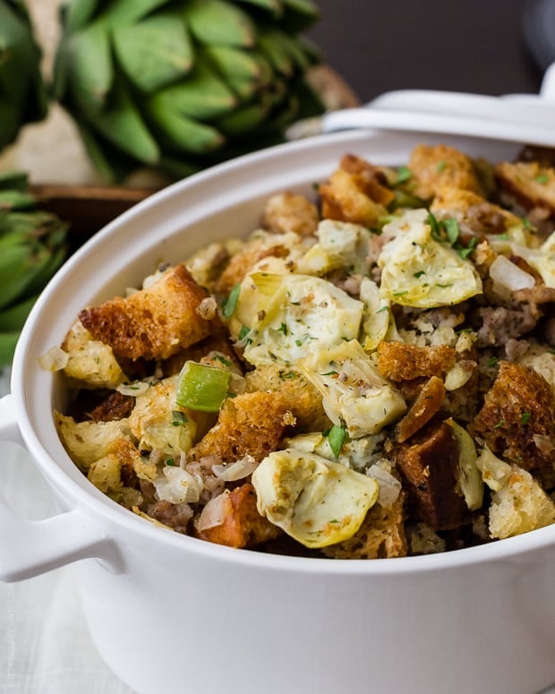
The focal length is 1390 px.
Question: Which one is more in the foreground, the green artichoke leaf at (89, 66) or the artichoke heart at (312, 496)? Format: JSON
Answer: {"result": "artichoke heart"}

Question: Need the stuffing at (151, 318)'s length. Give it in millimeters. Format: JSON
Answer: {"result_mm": 37}

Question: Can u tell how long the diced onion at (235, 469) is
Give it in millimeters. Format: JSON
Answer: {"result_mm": 12}

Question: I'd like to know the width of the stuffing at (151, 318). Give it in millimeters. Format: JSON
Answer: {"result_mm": 22}

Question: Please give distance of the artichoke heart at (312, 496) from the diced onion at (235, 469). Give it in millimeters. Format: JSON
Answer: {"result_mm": 25}

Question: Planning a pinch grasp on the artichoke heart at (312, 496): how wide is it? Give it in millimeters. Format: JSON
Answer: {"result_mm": 32}

